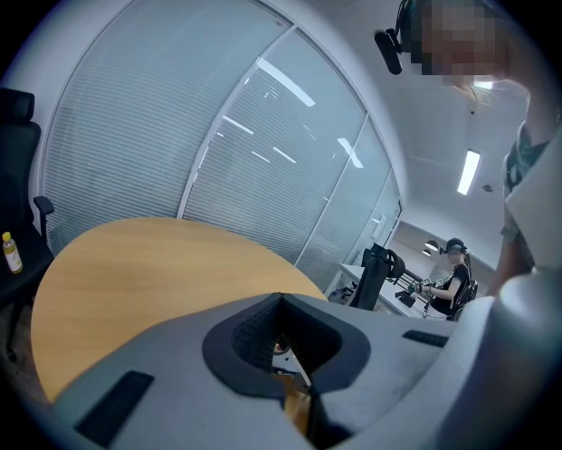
From the camera's viewpoint, the closer of pixel (x=363, y=161) and pixel (x=223, y=158) is pixel (x=223, y=158).
As for pixel (x=288, y=242) and pixel (x=397, y=188), the farther away is pixel (x=397, y=188).
From the viewpoint of this photo, pixel (x=279, y=118) is 76 centimeters away.
The Euclidean distance from pixel (x=397, y=188) to pixel (x=363, y=161) measures 153 centimeters.
Measured from the camera, pixel (x=212, y=141) is 65 centimeters away.
The distance from the camera to pixel (x=237, y=138) is 70 centimeters.
